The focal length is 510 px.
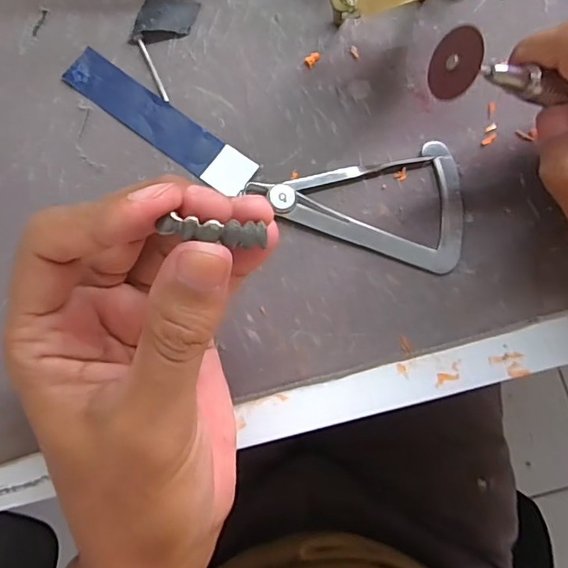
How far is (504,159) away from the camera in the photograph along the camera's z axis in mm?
247

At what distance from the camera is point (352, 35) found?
0.813 ft

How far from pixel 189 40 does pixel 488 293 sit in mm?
184

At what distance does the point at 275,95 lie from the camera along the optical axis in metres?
0.239

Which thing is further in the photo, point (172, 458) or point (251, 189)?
point (251, 189)

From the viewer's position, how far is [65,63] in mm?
226

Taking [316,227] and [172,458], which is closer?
[172,458]

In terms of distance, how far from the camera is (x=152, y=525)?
0.152 m

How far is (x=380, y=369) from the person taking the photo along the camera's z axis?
9.17 inches

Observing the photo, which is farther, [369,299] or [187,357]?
[369,299]

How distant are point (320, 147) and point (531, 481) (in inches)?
38.65

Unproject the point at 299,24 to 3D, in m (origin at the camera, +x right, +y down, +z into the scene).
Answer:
(0.007, -0.132, 0.245)

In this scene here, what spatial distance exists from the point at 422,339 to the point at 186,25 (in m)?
0.185

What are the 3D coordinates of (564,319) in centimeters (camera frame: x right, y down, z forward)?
(12.0, 1.3, 24.3)

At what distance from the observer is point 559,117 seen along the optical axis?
7.76 inches

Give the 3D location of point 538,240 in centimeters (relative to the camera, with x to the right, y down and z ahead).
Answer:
(11.3, -2.2, 24.6)

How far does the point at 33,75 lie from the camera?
22.5 centimetres

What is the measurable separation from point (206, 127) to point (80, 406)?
136 millimetres

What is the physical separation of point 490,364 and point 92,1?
0.840ft

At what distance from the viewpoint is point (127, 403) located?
14.5cm

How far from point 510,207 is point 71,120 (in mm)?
209
